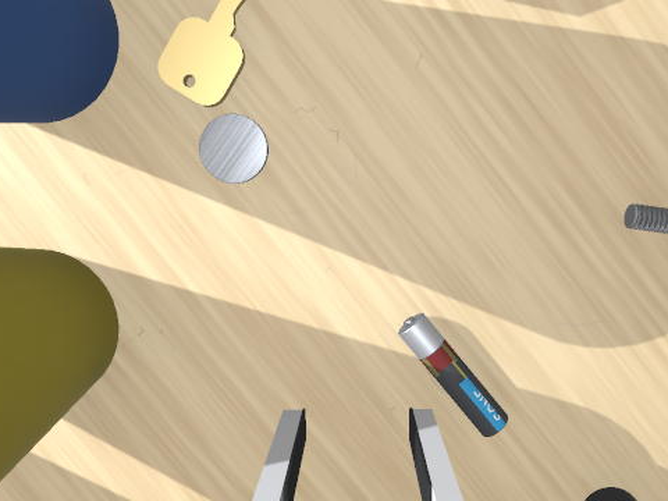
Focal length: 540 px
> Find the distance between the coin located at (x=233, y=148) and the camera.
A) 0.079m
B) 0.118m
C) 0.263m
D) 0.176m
D
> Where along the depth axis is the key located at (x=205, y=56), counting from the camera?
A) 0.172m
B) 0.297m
A
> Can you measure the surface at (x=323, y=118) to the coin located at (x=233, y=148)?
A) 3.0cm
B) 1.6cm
A
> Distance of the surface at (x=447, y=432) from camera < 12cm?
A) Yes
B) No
B
